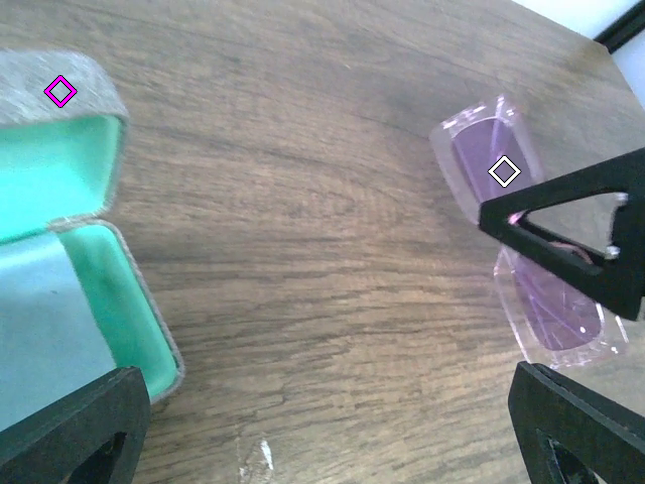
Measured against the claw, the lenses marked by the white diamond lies right.
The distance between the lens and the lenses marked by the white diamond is 20.8cm.
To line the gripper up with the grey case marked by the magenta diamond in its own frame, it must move 6.6cm up.
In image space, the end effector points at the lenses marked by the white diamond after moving up.
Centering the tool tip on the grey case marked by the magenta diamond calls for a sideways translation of 5.6cm left.
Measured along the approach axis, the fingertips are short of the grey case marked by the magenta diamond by 1.6cm.
